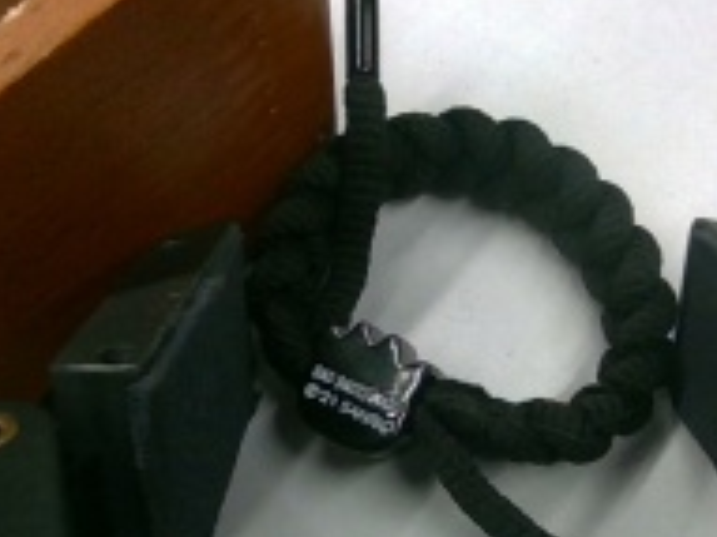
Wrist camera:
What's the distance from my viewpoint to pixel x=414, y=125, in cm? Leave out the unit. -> 10.8
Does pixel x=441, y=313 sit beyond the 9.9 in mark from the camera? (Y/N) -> N
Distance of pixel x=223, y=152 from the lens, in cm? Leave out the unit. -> 9.2
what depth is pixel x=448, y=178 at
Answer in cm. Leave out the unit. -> 11.2
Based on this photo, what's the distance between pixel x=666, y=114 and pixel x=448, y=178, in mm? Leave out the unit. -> 37
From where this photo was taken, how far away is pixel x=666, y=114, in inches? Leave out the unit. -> 4.8
